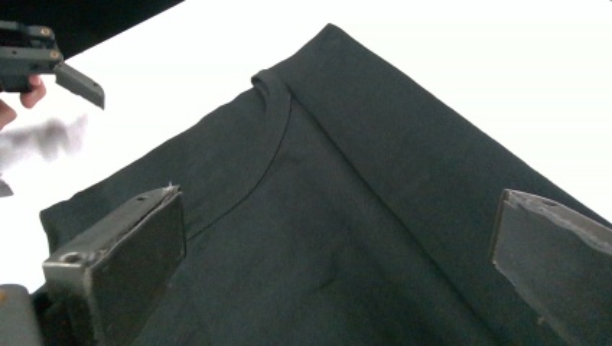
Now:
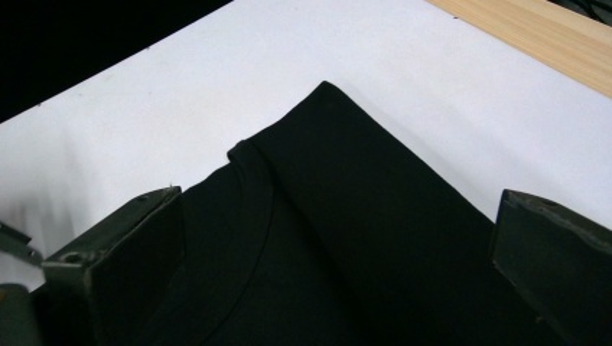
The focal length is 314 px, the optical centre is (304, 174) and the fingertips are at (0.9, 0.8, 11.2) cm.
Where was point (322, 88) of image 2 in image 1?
[328, 30]
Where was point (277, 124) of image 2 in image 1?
[293, 57]
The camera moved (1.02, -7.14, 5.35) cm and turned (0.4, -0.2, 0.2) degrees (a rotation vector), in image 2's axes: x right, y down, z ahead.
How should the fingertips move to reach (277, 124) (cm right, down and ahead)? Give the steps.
Match in image 1: (293, 57)
Lens distortion: small
Corrected for the turn = (293, 57) rotated by (-0.4, 0.2, -0.2) degrees = (294, 60)
Shift in y = 60 - 124 = -64 px
Pixels from centre = 60 - 174 = -114 px
Depth = (focal length * move down - pixels from centre * move ahead) / shift = (314 * (-7.14) - (-114) * 5.35) / (-64) = (-2241.96 - (-609.9)) / (-64) = -1632.06 / (-64) = 25.5 cm
Right of the camera = (x - centre x) * depth / focal length = (277 - 304) * 25.5 / 314 = -2.2 cm
Down from the camera = (y - centre y) * depth / focal length = (124 - 174) * 25.5 / 314 = -4.1 cm
From the fingertips = (right, down, depth) - fingertips = (-2.2, -4.1, 25.5) - (0.9, 0.8, 11.2) = (-3.1, -4.9, 14.3) cm
Between the fingers? no
